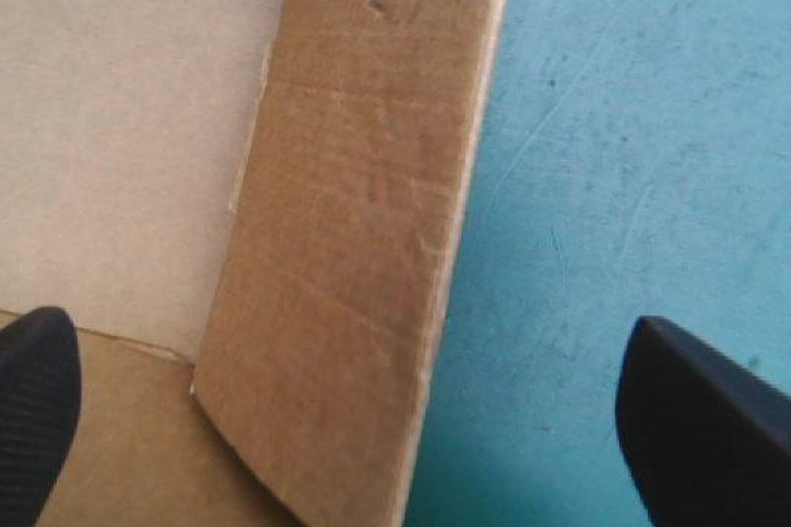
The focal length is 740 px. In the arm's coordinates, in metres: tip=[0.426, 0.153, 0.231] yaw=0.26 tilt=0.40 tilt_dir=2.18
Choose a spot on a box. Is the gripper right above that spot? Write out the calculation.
Box: at (121, 41)
Going straight down, the gripper lands at: (400, 265)
Error right in the picture ≈ -0.104 m
Error up in the picture ≈ 0.079 m
Picture right, in the arm's axes = (cos(yaw), sin(yaw)) = (cos(0.26), sin(0.26)) = (0.966, 0.257)
Picture up, in the arm's axes = (-sin(yaw), cos(yaw)) = (-0.257, 0.966)
Move = error right × picture right + error up × picture up = -0.104 × (0.966, 0.257) + 0.079 × (-0.257, 0.966) = (-0.121, 0.050) m
New position = tip + move = (0.426, 0.153) + (-0.121, 0.050) = (0.305, 0.203) m
Distance to move = √((-0.121)² + 0.050²) = 0.131 m
Lined up (within 0.02 m)? 0.131 ≥ 0.02, so no
